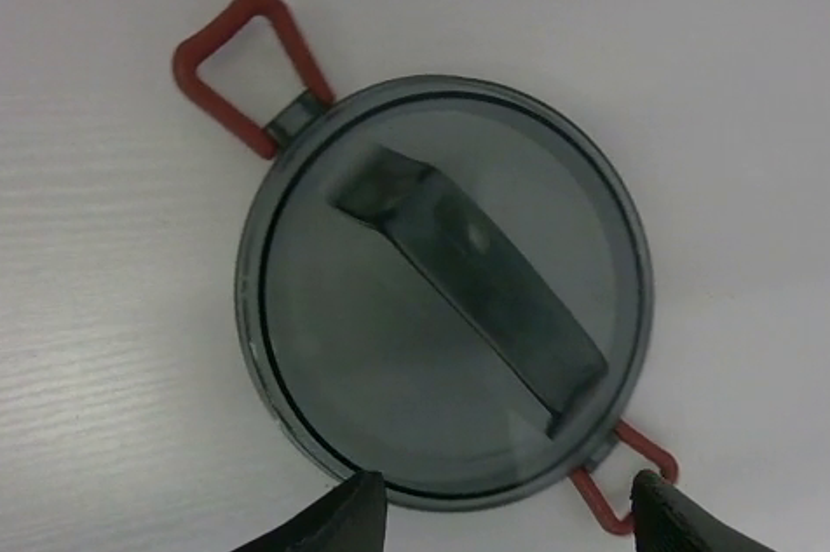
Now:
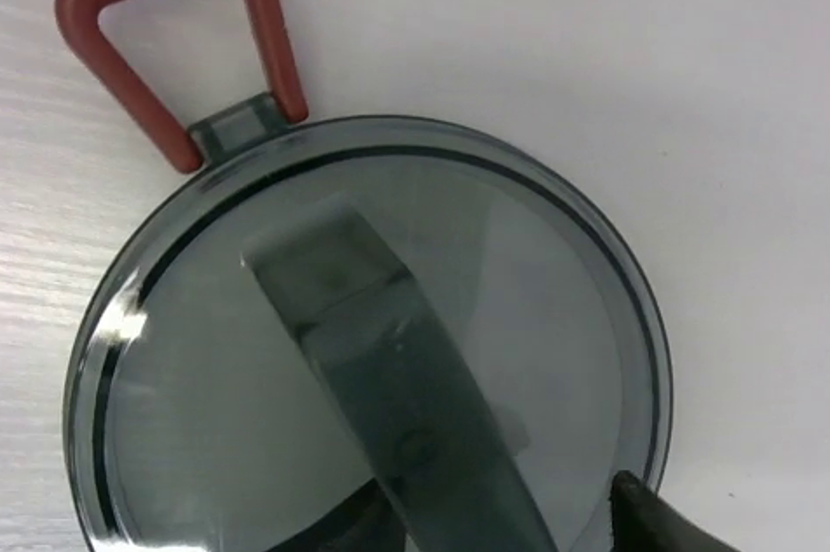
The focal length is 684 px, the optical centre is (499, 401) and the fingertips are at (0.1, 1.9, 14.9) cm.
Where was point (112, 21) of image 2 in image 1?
[207, 72]
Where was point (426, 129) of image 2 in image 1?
[416, 83]
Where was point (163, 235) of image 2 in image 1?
[267, 209]
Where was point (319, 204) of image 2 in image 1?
[360, 151]
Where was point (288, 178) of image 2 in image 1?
[336, 140]
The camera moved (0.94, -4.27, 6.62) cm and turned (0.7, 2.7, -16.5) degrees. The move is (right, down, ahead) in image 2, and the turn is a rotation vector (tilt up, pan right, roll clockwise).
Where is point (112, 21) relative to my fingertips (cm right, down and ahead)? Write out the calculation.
Match in image 1: (207, 72)
Lens distortion: small
Without the rotation = (207, 72) rotated by (-0.7, -2.7, 16.5) degrees = (277, 2)
Shift in x = 277 − 112 = 165 px
Pixels from centre = 277 − 499 = -222 px
Depth = (focal length × move right − pixels from centre × move ahead) / shift = (684 × 0.94 − (-222) × 6.62) / 165 = (642.96 − (-1469.64)) / 165 = 2112.6 / 165 = 12.8 cm
Right of the camera ≈ -7.4 cm
Down from the camera ≈ -7.2 cm
From the fingertips = (right, down, depth) − fingertips = (-7.4, -7.2, 12.8) − (0.1, 1.9, 14.9) = (-7.5, -9.1, -2.1) cm
Would the fingertips close on that exact spot? no
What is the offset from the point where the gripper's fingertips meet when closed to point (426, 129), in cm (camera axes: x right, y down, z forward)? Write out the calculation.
Match in image 1: (416, 83)
Lens distortion: small
Without the rotation = (416, 83) rotated by (-0.7, -2.7, 16.5) degrees = (477, 77)
Shift in y = 77 − 129 = -52 px
Pixels from centre = 77 − 401 = -324 px
Depth = (focal length × move down − pixels from centre × move ahead) / shift = (684 × (-4.27) − (-324) × 6.62) / (-52) = (-2920.68 − (-2144.88)) / (-52) = -775.8 / (-52) = 14.9 cm
Right of the camera = (x − centre x) × depth / focal length = (426 − 499) × 14.9 / 684 = -1.6 cm
Down from the camera = (y − centre y) × depth / focal length = (129 − 401) × 14.9 / 684 = -5.9 cm
From the fingertips = (right, down, depth) − fingertips = (-1.6, -5.9, 14.9) − (0.1, 1.9, 14.9) = (-1.7, -7.8, 0.0) cm
Would the fingertips close on that exact spot? no
